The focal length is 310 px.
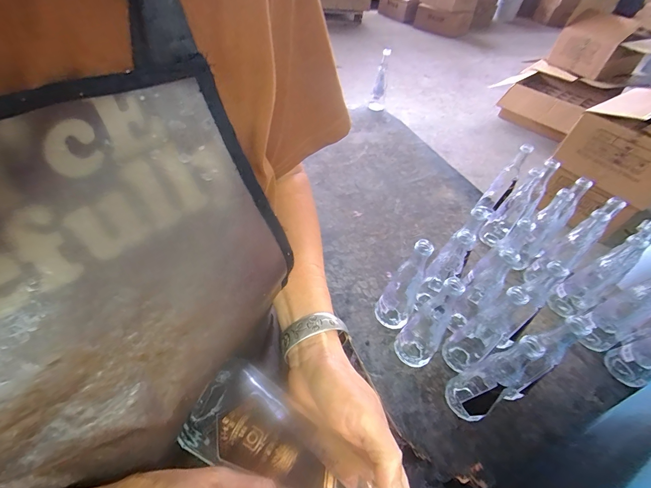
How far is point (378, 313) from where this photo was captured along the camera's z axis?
62.6 cm

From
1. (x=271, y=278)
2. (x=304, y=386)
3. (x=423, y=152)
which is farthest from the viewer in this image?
(x=423, y=152)

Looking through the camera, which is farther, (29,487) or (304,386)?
(304,386)

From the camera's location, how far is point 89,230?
0.138 m

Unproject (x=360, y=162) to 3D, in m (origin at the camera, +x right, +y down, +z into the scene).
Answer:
(0.115, -0.265, 1.008)

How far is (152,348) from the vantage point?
6.06 inches

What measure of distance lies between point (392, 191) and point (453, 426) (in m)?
0.621

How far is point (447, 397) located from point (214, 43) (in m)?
0.587

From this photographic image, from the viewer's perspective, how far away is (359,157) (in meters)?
1.022

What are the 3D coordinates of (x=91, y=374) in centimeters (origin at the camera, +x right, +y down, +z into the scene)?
(-10.6, 5.9, 14.0)

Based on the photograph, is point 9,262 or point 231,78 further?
point 231,78

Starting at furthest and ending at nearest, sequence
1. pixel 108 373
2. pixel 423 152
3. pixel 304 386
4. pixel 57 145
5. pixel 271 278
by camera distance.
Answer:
pixel 423 152 → pixel 304 386 → pixel 271 278 → pixel 108 373 → pixel 57 145

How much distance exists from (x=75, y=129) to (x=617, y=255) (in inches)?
31.94

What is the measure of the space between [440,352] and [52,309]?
0.588 meters

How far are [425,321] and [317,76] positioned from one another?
18.92 inches

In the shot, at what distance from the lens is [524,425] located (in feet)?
1.685

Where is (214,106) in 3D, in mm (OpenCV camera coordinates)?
(-53, -66, 149)

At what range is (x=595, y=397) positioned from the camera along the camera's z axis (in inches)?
22.35

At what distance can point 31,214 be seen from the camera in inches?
4.86

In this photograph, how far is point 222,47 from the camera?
5.91 inches

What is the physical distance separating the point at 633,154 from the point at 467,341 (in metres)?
1.265

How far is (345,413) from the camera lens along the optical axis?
205 mm
